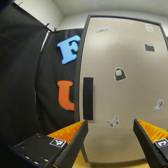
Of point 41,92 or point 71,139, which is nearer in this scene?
point 71,139

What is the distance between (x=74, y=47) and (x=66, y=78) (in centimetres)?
34.0

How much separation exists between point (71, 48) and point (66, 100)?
548mm

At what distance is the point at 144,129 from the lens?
3.64 inches

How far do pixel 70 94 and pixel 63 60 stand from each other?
361mm

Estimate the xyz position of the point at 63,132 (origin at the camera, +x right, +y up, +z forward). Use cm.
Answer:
(-3.3, -7.2, 10.7)

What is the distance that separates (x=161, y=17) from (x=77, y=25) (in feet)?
4.68

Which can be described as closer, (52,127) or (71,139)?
(71,139)

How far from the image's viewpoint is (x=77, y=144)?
0.300 feet

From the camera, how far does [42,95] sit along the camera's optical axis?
2.879ft

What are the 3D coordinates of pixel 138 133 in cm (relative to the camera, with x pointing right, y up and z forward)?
(7.3, -8.8, 10.3)

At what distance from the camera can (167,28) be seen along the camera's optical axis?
0.68 m

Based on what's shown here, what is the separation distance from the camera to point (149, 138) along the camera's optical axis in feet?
0.22

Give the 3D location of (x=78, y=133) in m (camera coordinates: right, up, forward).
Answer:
(-0.013, -0.073, 0.107)

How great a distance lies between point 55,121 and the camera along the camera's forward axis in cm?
83.7

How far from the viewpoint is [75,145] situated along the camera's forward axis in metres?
0.09

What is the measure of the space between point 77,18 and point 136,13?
100.9 centimetres

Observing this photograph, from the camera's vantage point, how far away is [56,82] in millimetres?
840

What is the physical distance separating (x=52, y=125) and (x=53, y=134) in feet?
2.98

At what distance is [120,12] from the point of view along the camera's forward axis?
37.13 inches
